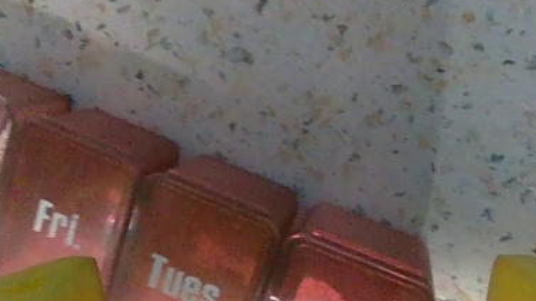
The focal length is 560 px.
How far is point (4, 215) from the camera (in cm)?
11.1
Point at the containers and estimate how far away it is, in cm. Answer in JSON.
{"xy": [185, 272], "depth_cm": 10.1}
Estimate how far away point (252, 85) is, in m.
0.12
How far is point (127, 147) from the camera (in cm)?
10.9
